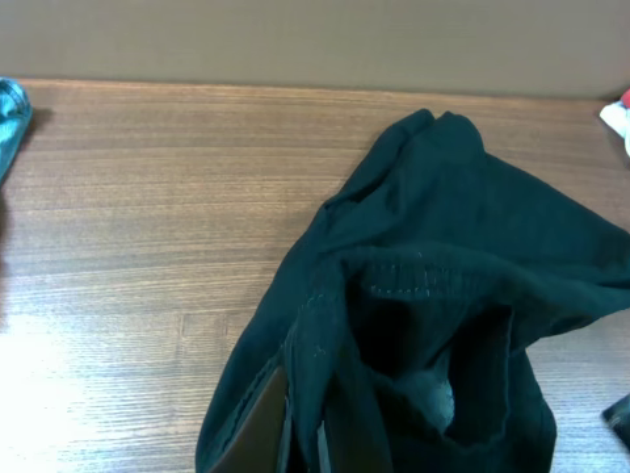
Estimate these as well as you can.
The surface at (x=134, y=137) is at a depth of 44.9cm.
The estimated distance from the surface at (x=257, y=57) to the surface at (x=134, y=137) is 16.1cm.
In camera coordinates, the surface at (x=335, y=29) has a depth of 44.9cm.
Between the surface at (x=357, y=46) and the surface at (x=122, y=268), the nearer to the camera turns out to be the surface at (x=122, y=268).
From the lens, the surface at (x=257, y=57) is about 47.3cm away.
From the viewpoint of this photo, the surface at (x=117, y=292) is 36.2cm away.
